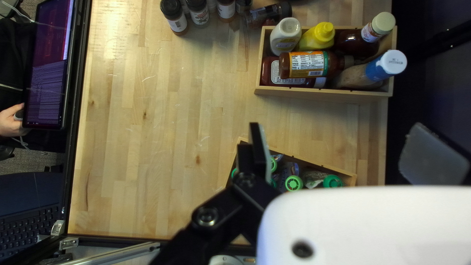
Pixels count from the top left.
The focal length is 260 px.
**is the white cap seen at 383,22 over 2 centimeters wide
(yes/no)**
Yes.

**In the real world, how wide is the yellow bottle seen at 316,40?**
About 4.5 centimeters.

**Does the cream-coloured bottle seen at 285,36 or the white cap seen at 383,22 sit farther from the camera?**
The cream-coloured bottle.

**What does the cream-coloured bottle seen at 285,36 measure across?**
About 5.6 centimeters.

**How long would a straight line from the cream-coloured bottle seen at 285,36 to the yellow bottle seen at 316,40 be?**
About 6.4 centimeters.

